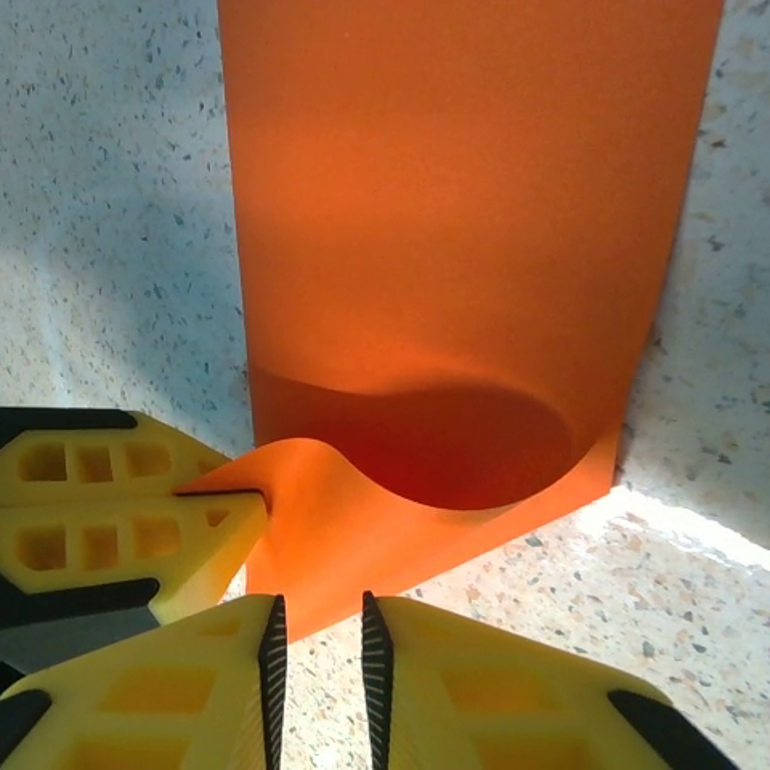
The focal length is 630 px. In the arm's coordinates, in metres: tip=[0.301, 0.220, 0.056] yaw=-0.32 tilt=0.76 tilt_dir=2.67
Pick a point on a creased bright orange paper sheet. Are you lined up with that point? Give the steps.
Creased bright orange paper sheet: at (461, 169)
Where the gripper would land if it went straight down: (480, 508)
Offset right in the image ≈ -0.011 m
Offset up in the image ≈ 0.063 m
Image right, in the arm's axes = (cos(yaw), sin(yaw)) = (cos(-0.32), sin(-0.32)) = (0.949, -0.315)
Image up, in the arm's axes = (-sin(yaw), cos(yaw)) = (0.315, 0.949)
Move = offset right × image right + offset up × image up = -0.011 × (0.949, -0.315) + 0.063 × (0.315, 0.949) = (0.009, 0.063) m
New position = tip + move = (0.301, 0.220) + (0.009, 0.063) = (0.310, 0.283) m
Distance to move = √(0.009² + 0.063²) = 0.064 m
Lined up (within 0.02 m)? 0.064 ≥ 0.02, so no
